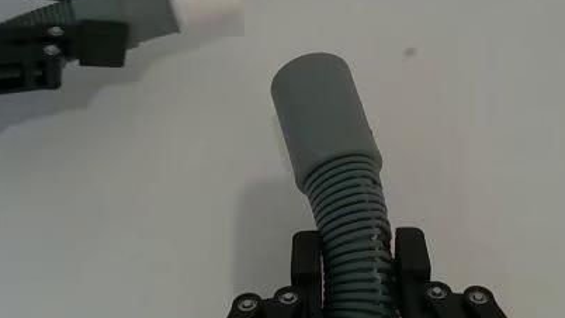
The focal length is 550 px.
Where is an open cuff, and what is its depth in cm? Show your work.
Position in the image: (322, 118)
Endpoints: (281, 130), (362, 106)
Span in the image = √((362 - 281)² + (130 - 106)²) = 84 px
Physical span ≈ 2.8 cm
Distance from the camera = focal length × physical span / span in the image = 550 × 2.8 / 84 = 18.3 cm
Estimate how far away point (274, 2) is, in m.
0.248
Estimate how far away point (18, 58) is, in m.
0.173
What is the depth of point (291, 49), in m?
0.236
